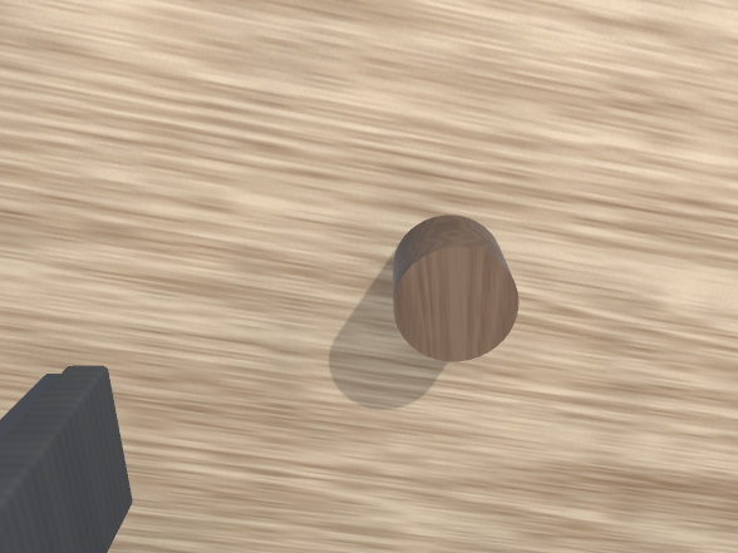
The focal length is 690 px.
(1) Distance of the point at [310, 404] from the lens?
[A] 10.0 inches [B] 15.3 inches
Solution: A
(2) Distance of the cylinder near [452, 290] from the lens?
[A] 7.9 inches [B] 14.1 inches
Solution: A
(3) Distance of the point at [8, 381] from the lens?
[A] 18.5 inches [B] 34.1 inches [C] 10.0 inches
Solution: C
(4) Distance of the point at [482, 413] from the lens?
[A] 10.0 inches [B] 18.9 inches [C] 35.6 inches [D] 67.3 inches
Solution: A
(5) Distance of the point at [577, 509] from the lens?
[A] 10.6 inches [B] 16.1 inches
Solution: A
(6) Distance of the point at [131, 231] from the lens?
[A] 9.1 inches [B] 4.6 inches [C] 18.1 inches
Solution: A
